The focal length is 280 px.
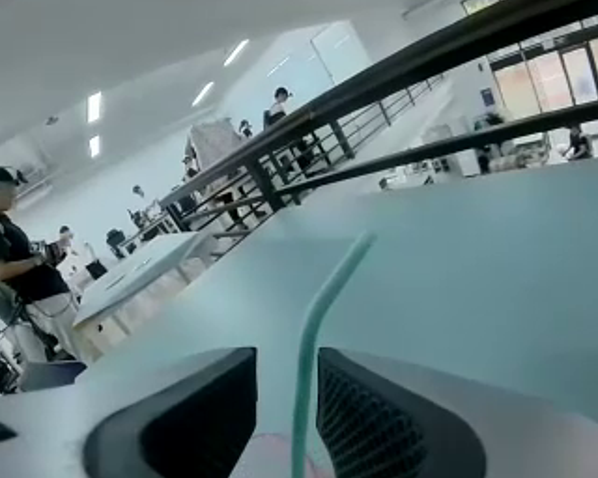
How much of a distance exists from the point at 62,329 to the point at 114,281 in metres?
0.438

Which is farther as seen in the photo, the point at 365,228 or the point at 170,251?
the point at 170,251

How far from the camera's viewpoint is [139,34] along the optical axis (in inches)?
83.72

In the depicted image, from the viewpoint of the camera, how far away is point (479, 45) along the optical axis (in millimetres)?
407

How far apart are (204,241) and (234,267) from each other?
0.884m

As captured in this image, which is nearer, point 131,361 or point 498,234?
point 498,234

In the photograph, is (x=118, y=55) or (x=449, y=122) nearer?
(x=118, y=55)

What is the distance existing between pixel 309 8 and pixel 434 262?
4.869 m

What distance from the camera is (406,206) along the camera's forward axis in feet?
1.857

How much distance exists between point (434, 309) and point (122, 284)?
1.581 meters

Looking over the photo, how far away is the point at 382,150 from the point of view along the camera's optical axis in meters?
4.441

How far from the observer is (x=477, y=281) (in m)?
0.314

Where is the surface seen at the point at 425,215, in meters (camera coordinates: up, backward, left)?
(0.040, -0.499, -0.233)

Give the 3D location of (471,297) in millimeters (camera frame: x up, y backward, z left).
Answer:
(-70, -299, -198)

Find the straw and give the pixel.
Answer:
(305, 381)

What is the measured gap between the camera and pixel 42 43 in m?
1.530

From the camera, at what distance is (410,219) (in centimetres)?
51.5

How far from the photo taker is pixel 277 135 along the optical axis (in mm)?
895
